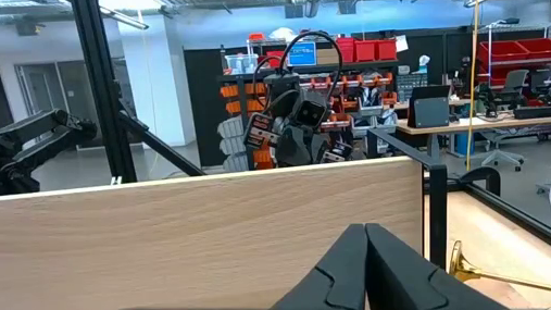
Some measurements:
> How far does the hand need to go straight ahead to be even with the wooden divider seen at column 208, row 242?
Around 12.0 cm forward.
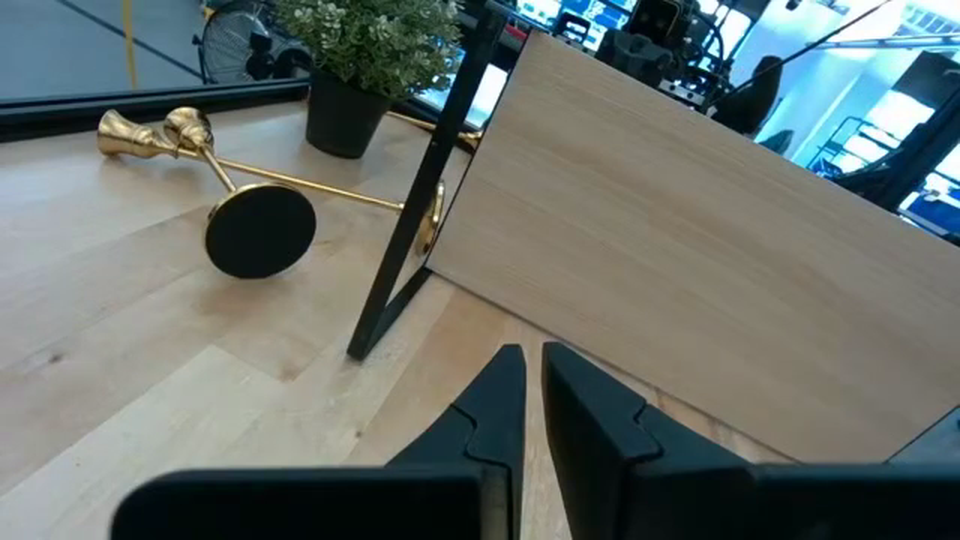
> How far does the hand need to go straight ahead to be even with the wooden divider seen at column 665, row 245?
Around 24.8 cm forward.
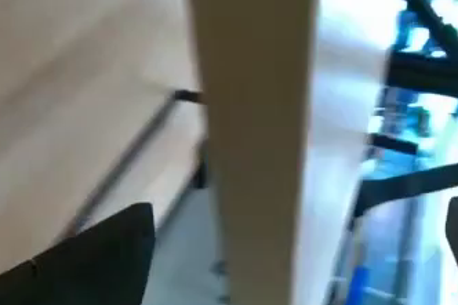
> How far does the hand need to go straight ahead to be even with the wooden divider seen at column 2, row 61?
Around 8.4 cm forward.
